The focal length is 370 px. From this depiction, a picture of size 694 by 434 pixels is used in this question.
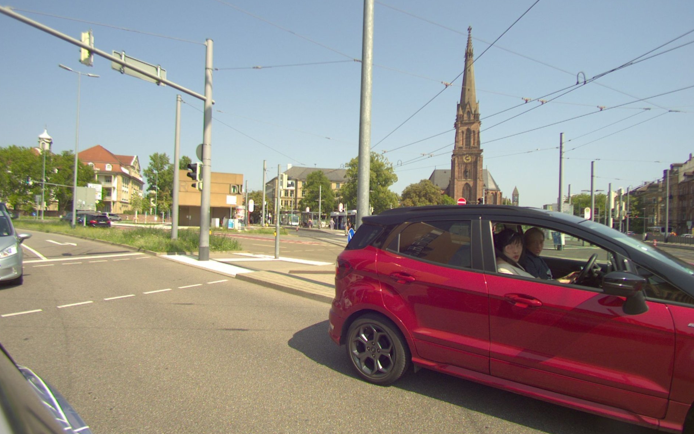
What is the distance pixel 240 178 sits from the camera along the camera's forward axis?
52.1m

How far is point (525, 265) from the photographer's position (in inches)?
153

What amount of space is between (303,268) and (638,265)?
9.33 metres

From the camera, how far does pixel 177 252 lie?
14.0 metres

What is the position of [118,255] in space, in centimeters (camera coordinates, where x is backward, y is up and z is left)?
(-1342, -139, 847)

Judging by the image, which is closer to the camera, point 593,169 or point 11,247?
point 11,247

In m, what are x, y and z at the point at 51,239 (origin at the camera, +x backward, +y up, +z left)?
(-21.58, -1.29, 17.70)

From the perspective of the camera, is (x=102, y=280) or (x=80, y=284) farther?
(x=102, y=280)

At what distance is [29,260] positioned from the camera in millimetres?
11813

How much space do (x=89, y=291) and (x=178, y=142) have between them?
11.9 meters

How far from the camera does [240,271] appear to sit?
10.0 metres

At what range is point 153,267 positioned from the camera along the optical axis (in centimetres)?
1057

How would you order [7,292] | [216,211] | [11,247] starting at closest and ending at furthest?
[7,292]
[11,247]
[216,211]

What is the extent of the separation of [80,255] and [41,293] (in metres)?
7.53

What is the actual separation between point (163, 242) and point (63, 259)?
11.7 ft

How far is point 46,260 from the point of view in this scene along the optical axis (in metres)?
11.9

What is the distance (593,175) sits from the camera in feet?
106

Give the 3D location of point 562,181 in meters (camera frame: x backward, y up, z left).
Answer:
(-24.81, 2.34, -14.49)

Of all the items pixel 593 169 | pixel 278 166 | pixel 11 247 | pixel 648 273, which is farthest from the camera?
pixel 593 169

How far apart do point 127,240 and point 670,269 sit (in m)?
19.5

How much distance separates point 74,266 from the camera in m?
10.5

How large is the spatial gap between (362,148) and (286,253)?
435 inches

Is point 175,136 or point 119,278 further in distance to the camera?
point 175,136
